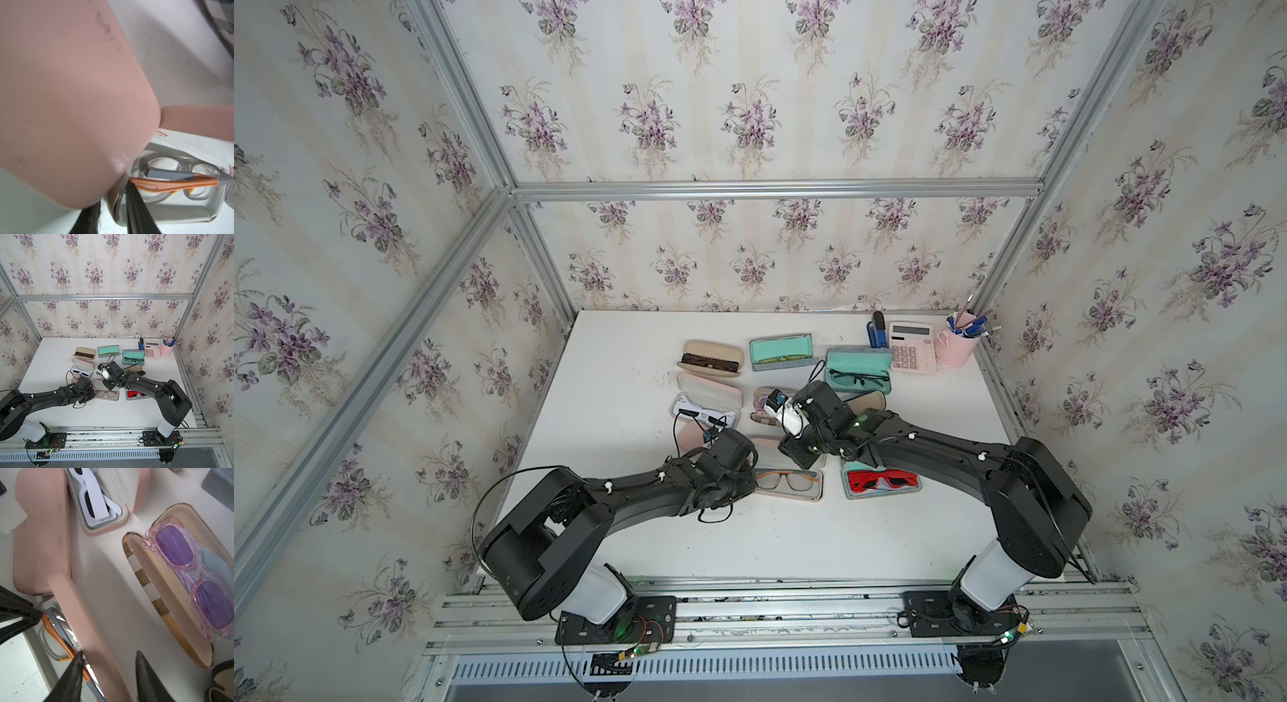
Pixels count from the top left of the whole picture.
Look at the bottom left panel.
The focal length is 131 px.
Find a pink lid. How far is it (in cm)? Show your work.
Position in the image: (91, 630)
Endpoints: (80, 644), (101, 633)
Size in the image = √((101 - 80)² + (644 - 633)²) = 24 px
Actual size ≈ 1.6 cm
Distance = focal length · actual size / size in the image = 131 · 1.6 / 24 = 8.7 cm
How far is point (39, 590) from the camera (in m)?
0.160
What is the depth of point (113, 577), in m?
0.187
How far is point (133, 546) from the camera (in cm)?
15.1
